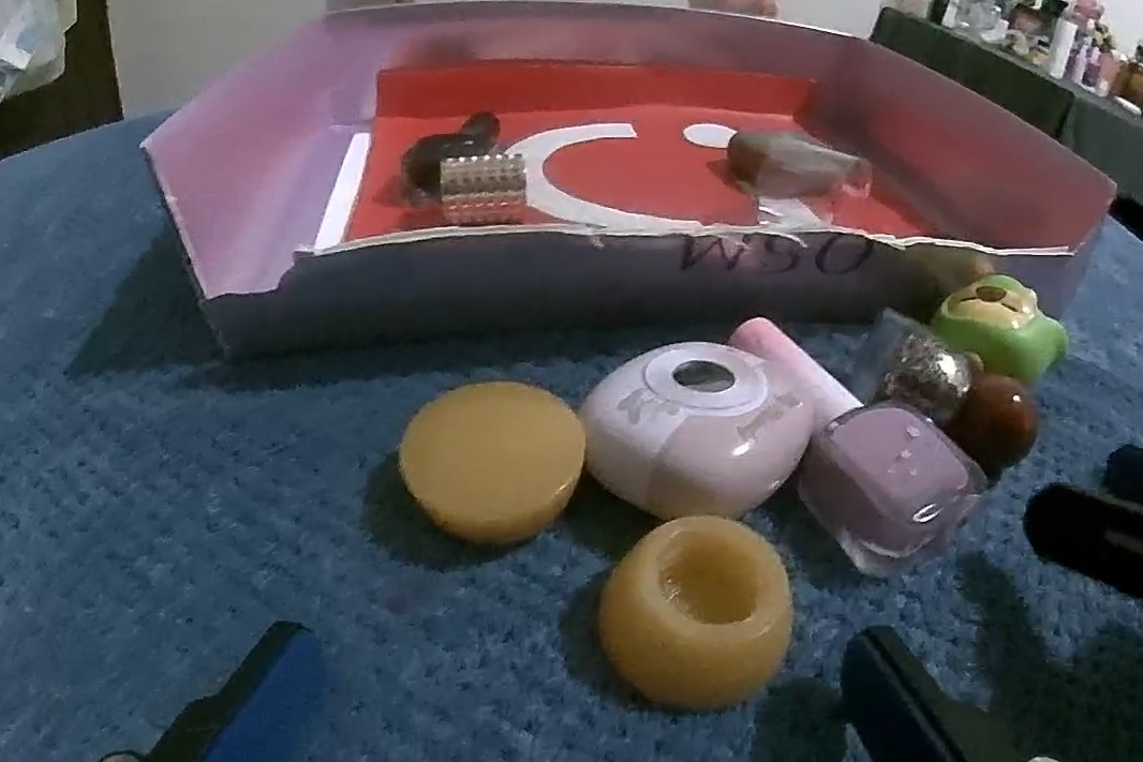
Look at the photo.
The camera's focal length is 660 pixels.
Would the tan disc at pixel 492,461 make it through a 0.7 inches-wide passage? Answer yes or no.
No
depth of the tan disc at pixel 492,461
Roughly is fine.
The tan disc at pixel 492,461 sits about 5 inches away.
